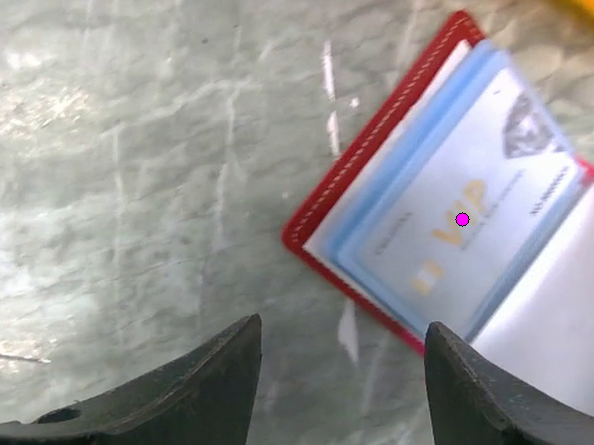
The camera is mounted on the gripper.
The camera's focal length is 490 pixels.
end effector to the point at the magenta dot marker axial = 4.4 cm
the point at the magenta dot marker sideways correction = right: 4.1 cm
